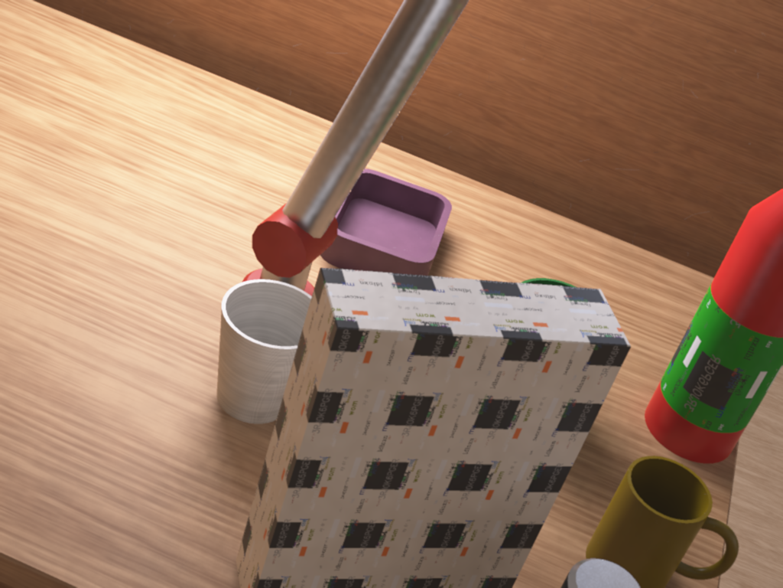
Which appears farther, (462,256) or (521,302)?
(462,256)

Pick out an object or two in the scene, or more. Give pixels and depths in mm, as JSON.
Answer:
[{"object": "box", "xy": [426, 430], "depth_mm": 805}, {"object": "tray", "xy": [388, 227], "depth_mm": 1334}]

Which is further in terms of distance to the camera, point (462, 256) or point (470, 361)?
point (462, 256)

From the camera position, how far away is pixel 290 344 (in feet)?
3.52

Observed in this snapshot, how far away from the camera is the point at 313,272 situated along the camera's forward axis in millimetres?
1241

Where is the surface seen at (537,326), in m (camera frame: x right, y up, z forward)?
(0.090, -0.020, 0.785)

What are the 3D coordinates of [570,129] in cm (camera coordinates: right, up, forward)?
(20.6, 18.8, 145.4)

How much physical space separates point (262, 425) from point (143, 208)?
0.31 metres

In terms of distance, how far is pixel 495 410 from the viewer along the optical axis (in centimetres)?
80.7

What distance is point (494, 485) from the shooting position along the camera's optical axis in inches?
33.65

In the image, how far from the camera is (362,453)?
0.81 metres

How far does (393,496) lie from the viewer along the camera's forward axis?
2.755ft

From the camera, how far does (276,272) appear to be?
1.10 metres

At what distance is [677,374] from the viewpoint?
1.15 m

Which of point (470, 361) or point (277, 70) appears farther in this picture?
point (277, 70)

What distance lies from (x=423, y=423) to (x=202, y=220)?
1.735 feet

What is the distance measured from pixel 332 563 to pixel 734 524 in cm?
162.7

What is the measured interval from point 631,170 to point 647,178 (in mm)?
21
